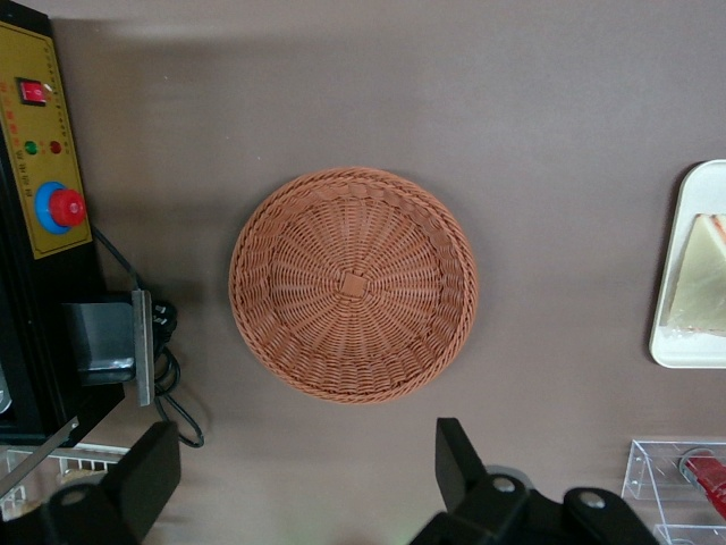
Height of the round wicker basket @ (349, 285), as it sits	5.8 cm
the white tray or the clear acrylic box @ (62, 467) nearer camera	the white tray
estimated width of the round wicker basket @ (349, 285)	29.0 cm
